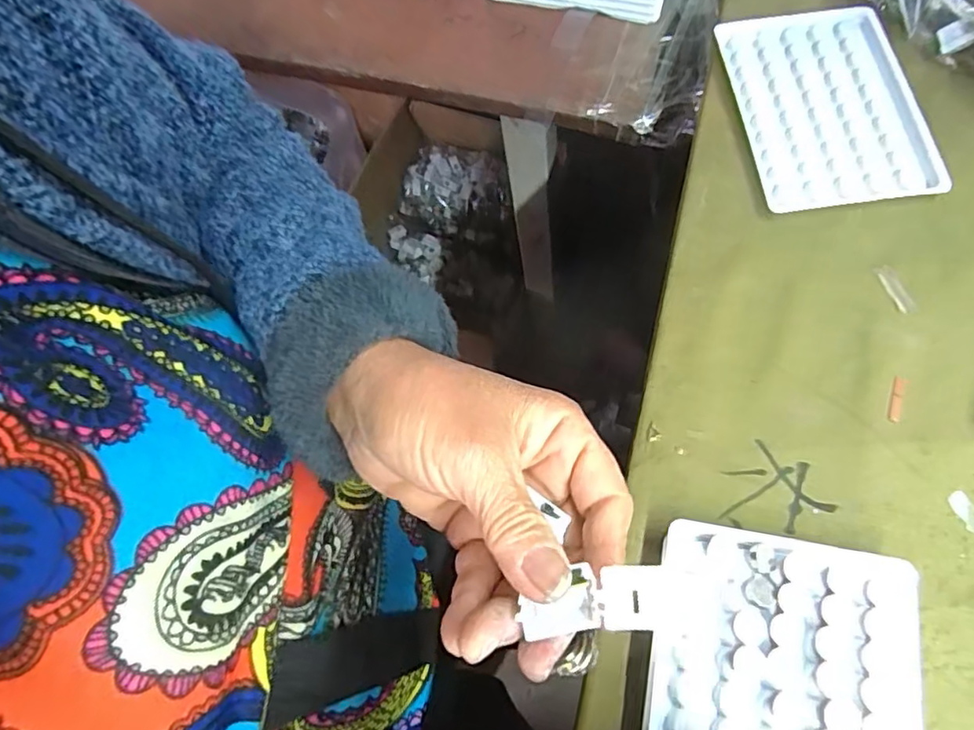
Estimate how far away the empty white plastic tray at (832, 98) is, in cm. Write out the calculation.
Opposite edges: (803, 12), (863, 204)
Physical size ≈ 11.0 cm
Size in the image = sqrt((863 - 803)^2 + (204 - 12)^2) = 201 px
Focal length ≈ 600 px
Depth = focal length * physical size / size in the image = 600 * 11.0 / 201 = 32.8 cm
